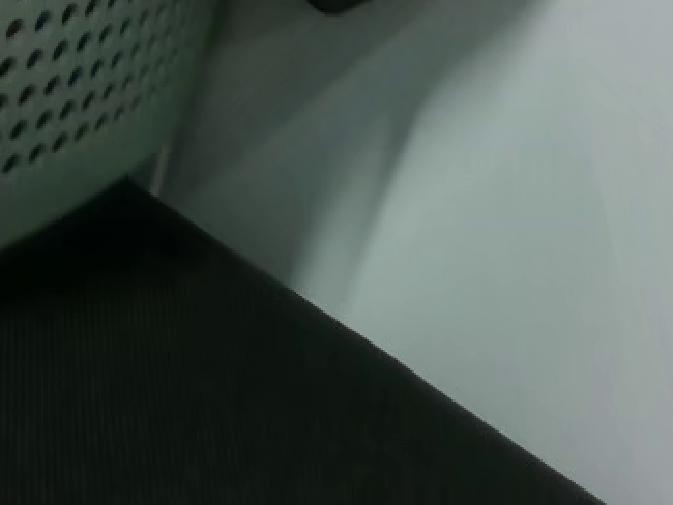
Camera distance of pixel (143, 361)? That's 13 in.
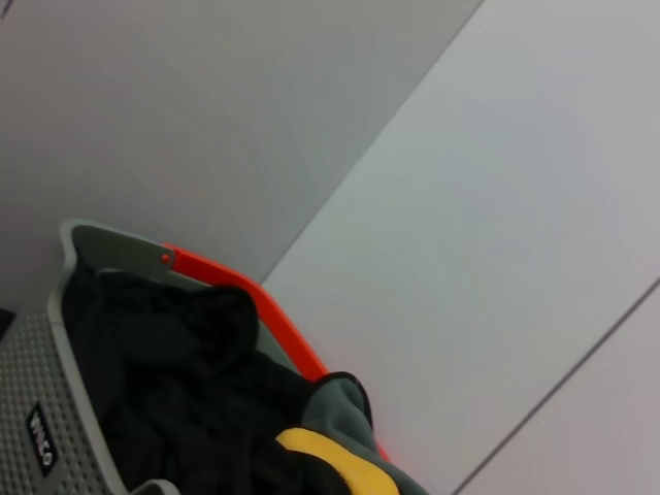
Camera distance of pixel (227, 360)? That's 26 in.
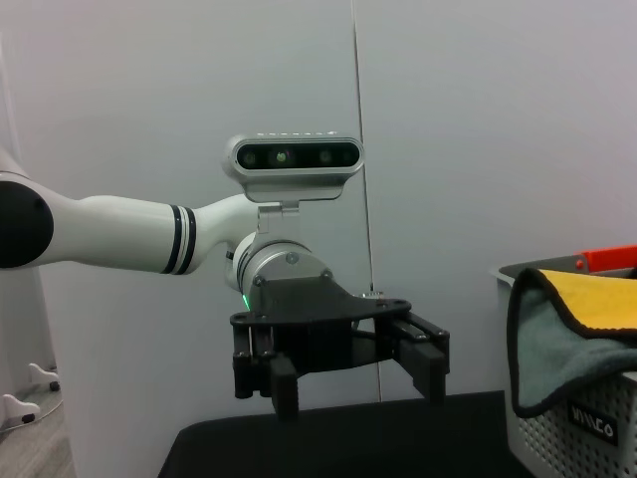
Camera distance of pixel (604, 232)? That's 31 in.
